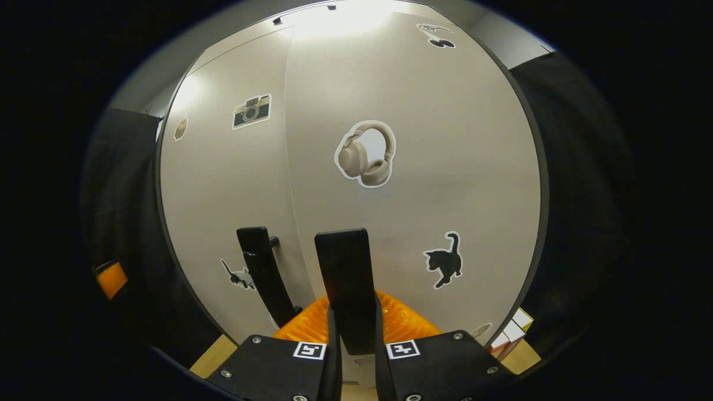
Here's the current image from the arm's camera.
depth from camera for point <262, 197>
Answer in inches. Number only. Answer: 6.6
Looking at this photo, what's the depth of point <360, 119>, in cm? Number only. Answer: 13.5
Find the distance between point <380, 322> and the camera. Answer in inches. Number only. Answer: 3.5
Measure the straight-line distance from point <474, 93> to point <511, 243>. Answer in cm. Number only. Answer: 16.7
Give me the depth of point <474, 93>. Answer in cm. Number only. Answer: 12.3
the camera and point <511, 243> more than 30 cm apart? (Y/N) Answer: N
